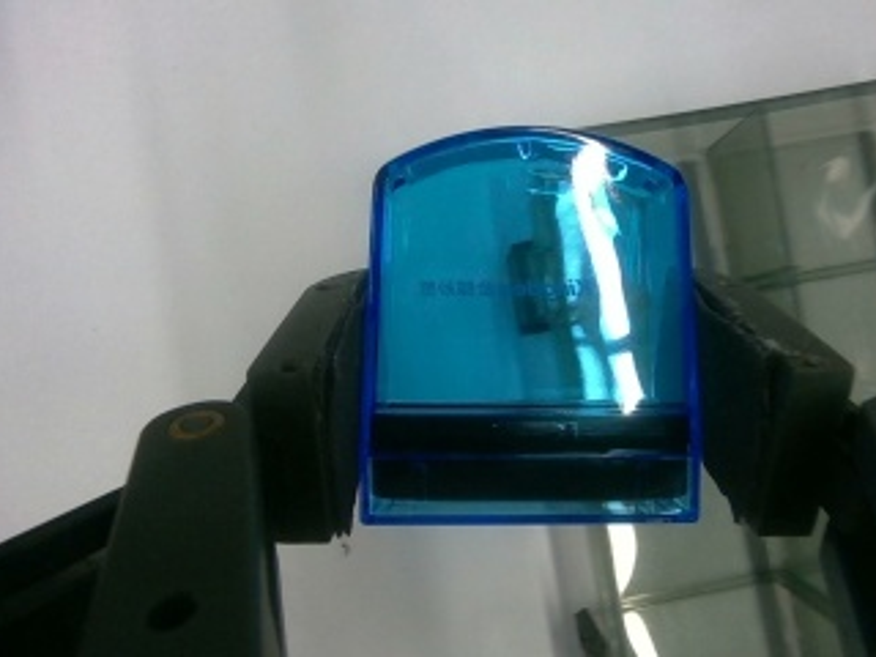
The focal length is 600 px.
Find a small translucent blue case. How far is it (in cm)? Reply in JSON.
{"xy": [532, 417], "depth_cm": 8.8}
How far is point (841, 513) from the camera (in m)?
0.071
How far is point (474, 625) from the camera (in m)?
0.196
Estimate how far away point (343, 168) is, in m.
0.202
